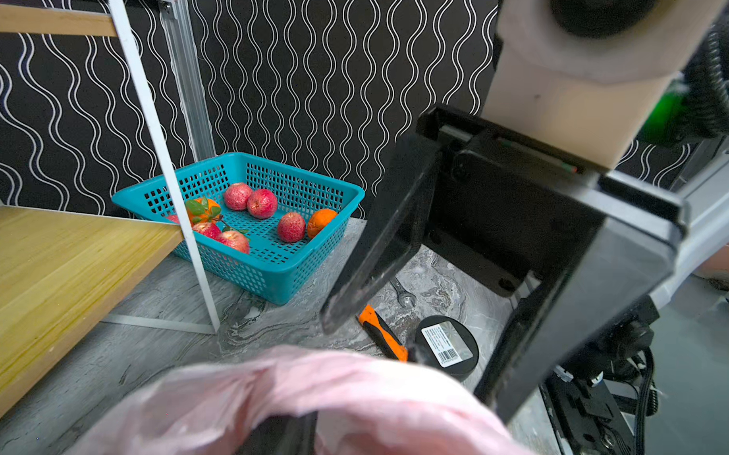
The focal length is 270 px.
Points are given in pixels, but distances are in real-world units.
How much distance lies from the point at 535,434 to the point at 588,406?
73 mm

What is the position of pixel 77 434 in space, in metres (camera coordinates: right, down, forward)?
(-0.280, 0.189, 0.272)

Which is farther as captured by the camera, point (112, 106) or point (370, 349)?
point (112, 106)

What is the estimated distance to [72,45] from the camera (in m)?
0.405

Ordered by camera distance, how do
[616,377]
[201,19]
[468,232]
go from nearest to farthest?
[468,232] → [616,377] → [201,19]

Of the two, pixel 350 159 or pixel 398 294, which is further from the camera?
pixel 350 159

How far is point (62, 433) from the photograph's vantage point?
0.272 metres

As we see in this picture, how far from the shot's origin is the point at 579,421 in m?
0.310

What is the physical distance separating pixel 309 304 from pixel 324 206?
8.17 inches

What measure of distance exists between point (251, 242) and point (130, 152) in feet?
0.976

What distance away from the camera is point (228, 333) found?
0.373 m

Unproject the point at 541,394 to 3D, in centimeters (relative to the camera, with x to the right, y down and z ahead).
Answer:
(22.0, 19.3, 34.3)

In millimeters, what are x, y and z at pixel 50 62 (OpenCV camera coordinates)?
(-472, -232, 385)

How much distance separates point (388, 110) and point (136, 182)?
540 mm

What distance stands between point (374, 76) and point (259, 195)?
327 millimetres

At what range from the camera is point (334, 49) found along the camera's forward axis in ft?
1.655

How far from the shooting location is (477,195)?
11.3 cm

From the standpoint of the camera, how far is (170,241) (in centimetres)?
26.1

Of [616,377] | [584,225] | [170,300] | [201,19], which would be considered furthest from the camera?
[201,19]

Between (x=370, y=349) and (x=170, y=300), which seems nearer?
(x=370, y=349)

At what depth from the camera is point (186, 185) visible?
52.3cm

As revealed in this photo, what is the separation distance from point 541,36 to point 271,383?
11.0 centimetres

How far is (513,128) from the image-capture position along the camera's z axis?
103mm
